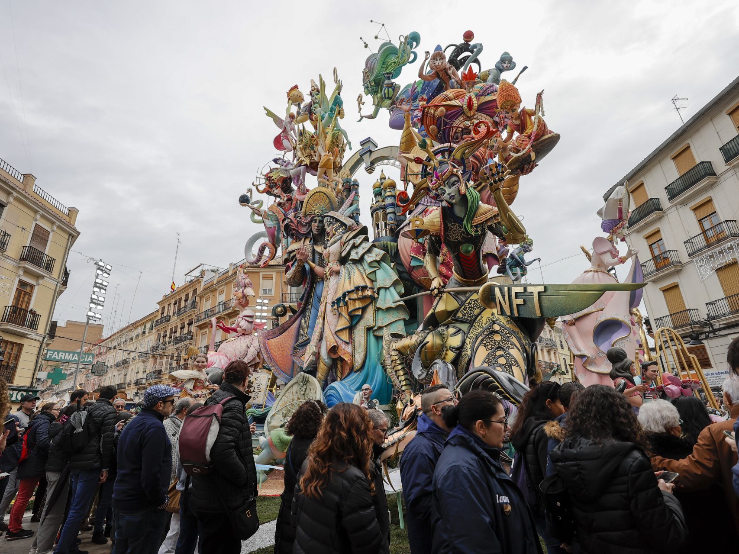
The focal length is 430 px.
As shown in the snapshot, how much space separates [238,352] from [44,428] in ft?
27.6

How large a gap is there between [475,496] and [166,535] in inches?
148

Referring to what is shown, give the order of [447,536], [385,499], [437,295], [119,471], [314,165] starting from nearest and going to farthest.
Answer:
[447,536] < [385,499] < [119,471] < [437,295] < [314,165]

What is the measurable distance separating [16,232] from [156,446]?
58.8 feet

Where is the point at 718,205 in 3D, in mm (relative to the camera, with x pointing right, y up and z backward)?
(11652, 2396, -14742)

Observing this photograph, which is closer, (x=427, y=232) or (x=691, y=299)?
(x=427, y=232)

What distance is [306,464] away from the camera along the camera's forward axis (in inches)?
88.9

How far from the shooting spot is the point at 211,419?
289cm

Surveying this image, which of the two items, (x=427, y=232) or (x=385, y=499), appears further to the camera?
(x=427, y=232)

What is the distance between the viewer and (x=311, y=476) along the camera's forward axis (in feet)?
6.76

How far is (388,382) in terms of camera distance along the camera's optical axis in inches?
377

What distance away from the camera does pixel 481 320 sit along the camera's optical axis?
670 centimetres

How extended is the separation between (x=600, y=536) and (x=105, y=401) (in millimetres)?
4642

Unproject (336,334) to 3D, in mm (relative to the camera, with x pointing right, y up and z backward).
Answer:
(-810, -1395, -10399)

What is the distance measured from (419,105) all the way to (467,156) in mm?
4777

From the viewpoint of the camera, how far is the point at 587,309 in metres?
8.19

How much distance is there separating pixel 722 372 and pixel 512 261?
6.53 meters

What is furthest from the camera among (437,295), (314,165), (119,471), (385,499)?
(314,165)

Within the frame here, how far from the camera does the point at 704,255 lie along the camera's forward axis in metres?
13.5

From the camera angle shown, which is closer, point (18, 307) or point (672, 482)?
point (672, 482)

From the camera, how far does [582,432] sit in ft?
6.46

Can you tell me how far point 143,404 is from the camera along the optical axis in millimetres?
3515

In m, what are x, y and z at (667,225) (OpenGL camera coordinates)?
(11.36, 1.96, -16.79)
